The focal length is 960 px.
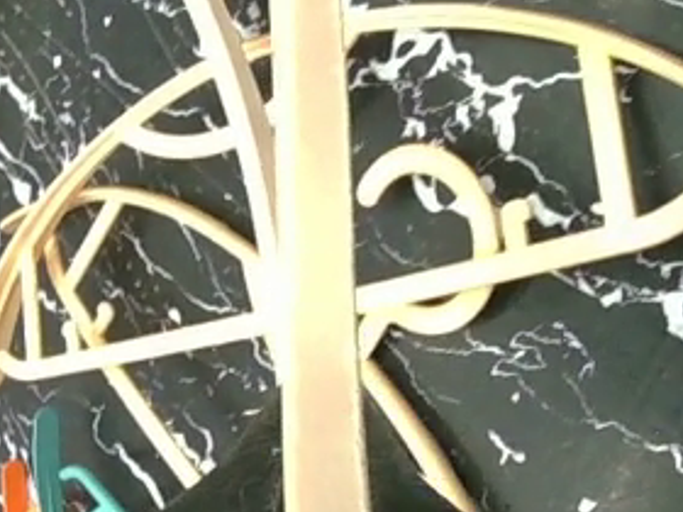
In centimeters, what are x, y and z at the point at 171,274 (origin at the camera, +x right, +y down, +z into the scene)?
(-8.0, 0.9, 45.2)

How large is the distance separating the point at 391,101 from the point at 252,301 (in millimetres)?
108

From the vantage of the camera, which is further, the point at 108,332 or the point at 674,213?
the point at 108,332

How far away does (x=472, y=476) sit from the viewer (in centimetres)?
34.6

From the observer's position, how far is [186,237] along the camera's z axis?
0.44 m

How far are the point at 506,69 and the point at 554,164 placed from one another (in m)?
0.04

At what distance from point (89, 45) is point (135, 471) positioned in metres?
0.22

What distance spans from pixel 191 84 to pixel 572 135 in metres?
0.18

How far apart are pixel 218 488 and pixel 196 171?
0.34 m

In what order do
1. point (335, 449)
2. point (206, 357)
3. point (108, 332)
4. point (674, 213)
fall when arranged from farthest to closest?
1. point (108, 332)
2. point (206, 357)
3. point (674, 213)
4. point (335, 449)

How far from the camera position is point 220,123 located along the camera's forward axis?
419mm

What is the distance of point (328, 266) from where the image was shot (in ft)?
0.32

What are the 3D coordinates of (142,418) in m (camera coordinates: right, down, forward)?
(-0.091, 0.075, 0.437)

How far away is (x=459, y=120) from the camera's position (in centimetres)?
33.6

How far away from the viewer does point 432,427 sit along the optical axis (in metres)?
0.36

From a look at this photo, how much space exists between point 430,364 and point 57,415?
9.96 inches

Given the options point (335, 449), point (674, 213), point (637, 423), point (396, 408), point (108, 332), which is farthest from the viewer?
point (108, 332)

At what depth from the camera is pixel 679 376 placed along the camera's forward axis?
0.953 ft

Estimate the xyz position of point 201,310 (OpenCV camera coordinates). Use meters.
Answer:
(-0.064, 0.025, 0.441)

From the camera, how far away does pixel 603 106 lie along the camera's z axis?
0.29m

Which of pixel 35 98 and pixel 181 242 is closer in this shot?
pixel 181 242

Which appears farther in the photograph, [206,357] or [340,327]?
[206,357]

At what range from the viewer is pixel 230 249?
0.41m
